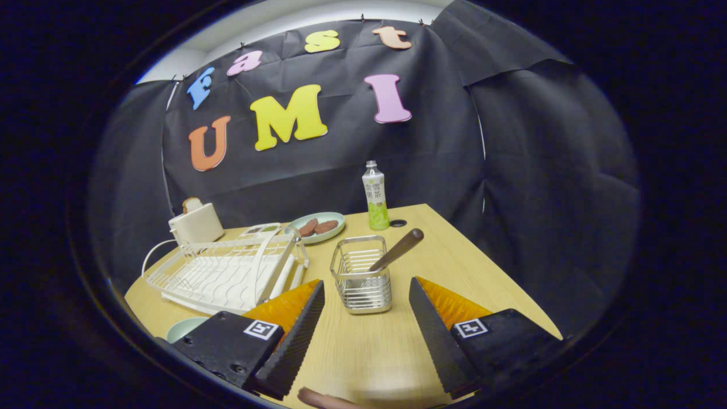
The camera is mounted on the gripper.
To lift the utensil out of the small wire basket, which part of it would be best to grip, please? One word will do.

Handle

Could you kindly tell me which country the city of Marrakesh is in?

Morocco

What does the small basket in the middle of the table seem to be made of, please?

Metal wire

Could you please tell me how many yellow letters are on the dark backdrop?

Two yellow letters

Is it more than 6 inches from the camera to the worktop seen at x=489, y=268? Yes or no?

Yes.

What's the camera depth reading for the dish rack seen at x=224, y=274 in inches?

It's 12.6 inches away.

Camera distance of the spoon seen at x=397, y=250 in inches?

That's 6.7 inches.

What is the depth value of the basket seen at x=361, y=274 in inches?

I'd say 7.9 inches.

